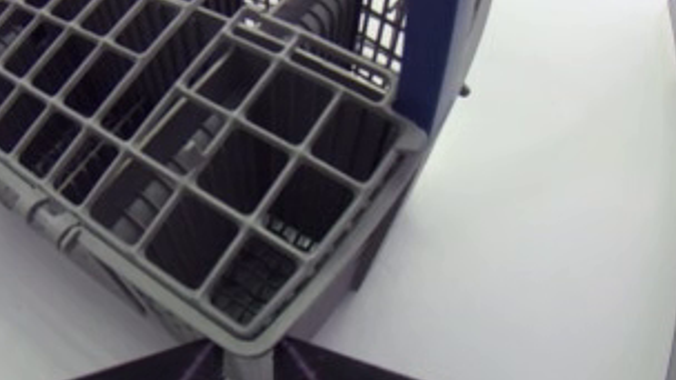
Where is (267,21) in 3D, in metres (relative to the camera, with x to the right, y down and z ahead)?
(-0.021, -0.054, 0.152)

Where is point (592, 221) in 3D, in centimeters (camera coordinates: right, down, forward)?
(14.6, 1.6, 26.1)

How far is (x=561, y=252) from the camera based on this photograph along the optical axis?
250 millimetres

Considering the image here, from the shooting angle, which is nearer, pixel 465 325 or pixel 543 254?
pixel 465 325

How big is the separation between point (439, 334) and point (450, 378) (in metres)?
0.02

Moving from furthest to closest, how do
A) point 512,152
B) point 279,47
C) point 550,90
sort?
point 550,90, point 512,152, point 279,47

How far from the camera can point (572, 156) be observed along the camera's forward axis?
0.28m

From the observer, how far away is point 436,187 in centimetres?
25.9

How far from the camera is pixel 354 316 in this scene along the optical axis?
22.1cm

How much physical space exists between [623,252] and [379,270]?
0.15 meters

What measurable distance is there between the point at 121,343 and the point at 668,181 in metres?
0.34

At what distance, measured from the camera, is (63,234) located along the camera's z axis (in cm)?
11.4

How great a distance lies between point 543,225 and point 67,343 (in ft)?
0.80

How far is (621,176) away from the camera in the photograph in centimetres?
28.0

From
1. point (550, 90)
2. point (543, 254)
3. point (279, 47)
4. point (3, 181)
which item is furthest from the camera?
point (550, 90)

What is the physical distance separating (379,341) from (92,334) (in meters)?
0.13

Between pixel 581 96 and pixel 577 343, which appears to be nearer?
pixel 577 343

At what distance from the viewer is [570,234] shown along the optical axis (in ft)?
0.84

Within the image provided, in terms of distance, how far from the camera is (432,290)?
23.1 centimetres

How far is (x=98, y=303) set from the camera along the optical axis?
0.682 ft

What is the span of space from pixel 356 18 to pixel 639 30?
1.005ft

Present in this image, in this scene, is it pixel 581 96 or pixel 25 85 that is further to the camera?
pixel 581 96

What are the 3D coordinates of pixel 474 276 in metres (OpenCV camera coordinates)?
(0.067, 0.041, 0.237)
